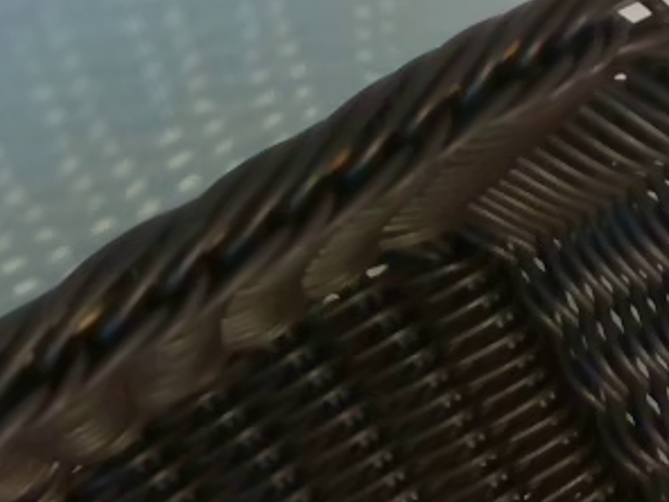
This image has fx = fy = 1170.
Estimate, in the real 3D scene, the distance from the basket at [450, 385] to the surface at [353, 80]. Report lengths in mm. No need to be exact. Say it as you would aloud.
=> sixty-nine millimetres
Find the distance between the basket at [450, 385] and the camera. Report lengths in mm. No need to be exact. Say it as you would aloud.
=> two hundred fifty-four millimetres
Does the surface at [190, 5] fall at a range of less than 500 millimetres from the camera? Return a boolean.
=> true
What's the straight distance from the surface at [459, 448] over to the surface at [421, 358]? Report lengths in mm. No need to be exact. Say it as you would aloud.
=> twenty-two millimetres
